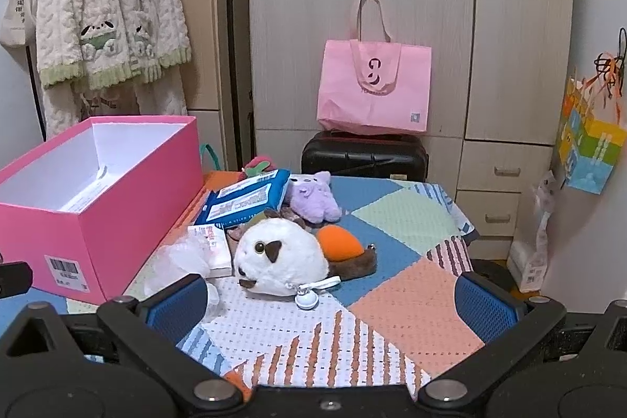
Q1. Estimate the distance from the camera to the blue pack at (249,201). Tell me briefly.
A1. 44.6 centimetres from the camera.

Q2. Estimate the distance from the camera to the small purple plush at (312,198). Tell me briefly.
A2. 47.8 centimetres from the camera.

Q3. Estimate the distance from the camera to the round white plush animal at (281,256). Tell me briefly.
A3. 33.9 centimetres from the camera.

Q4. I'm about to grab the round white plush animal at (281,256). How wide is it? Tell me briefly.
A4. 8.3 centimetres wide.

